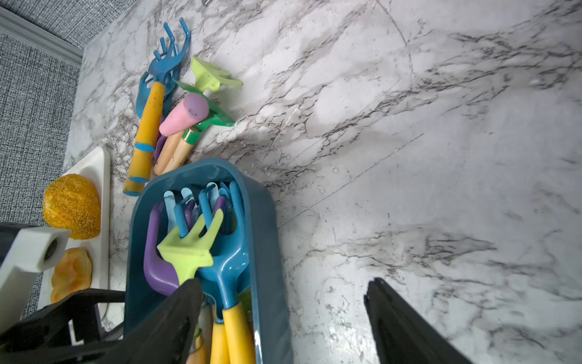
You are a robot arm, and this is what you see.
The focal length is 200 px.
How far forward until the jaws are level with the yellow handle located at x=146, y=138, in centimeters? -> 21.9cm
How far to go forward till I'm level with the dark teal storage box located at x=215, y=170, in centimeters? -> 11.1cm
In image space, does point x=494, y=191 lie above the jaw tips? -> yes
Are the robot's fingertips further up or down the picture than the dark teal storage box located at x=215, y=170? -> down
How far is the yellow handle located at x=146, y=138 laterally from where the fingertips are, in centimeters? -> left 19.8cm
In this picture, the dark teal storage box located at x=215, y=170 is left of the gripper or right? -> left
